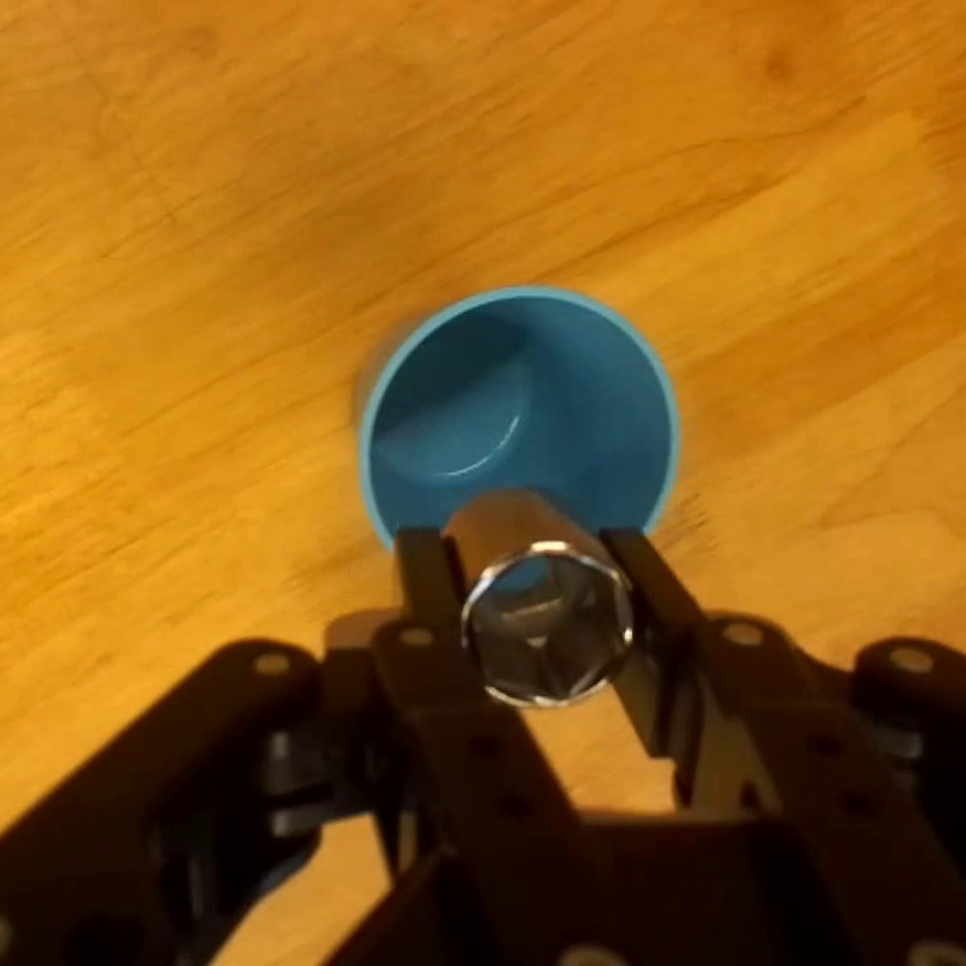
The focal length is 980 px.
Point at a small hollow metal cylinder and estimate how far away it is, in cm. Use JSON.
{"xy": [548, 615], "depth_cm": 15.4}
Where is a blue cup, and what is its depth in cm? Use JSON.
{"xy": [511, 393], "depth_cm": 30.6}
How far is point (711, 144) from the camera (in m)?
0.297
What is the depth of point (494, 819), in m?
0.086
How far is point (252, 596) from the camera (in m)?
0.315
